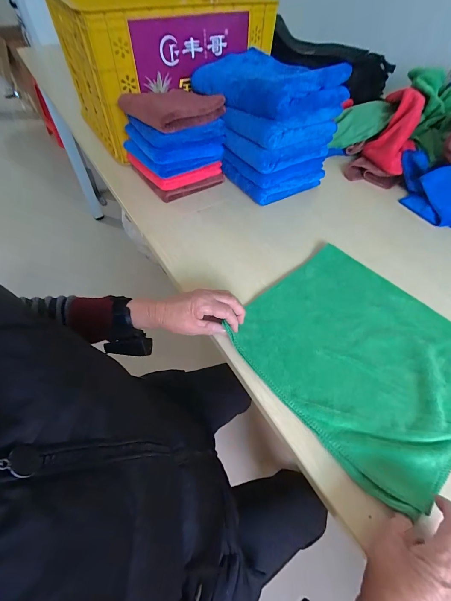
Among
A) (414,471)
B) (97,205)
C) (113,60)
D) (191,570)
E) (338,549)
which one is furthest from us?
(97,205)

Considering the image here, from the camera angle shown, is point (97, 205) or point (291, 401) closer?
point (291, 401)

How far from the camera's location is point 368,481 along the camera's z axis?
0.321 metres

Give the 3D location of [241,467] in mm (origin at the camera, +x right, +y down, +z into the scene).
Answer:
(59, 619, 1023)

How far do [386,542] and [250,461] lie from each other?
852 mm

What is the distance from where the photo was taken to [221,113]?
1.928ft

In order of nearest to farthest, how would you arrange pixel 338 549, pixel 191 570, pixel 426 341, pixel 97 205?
pixel 191 570 → pixel 426 341 → pixel 338 549 → pixel 97 205

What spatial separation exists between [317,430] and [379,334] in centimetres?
19.0

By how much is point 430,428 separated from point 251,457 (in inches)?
32.54

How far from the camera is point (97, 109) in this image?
0.785 metres

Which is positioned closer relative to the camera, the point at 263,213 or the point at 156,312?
the point at 156,312

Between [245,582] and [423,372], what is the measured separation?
15.51 inches

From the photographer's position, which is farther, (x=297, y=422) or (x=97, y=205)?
(x=97, y=205)

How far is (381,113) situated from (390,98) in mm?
79

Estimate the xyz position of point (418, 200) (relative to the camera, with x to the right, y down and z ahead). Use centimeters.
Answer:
(47.2, -24.4, 67.5)

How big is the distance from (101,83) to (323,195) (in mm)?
577

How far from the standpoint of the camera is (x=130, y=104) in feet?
1.967

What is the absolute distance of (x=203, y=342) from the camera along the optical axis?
0.734 m

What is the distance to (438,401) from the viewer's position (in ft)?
1.226

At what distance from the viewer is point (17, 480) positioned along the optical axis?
13.8cm

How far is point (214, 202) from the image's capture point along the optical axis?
2.175ft

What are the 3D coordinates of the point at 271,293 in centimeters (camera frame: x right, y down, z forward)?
(8.1, -1.2, 48.2)

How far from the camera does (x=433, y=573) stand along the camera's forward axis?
0.760 feet
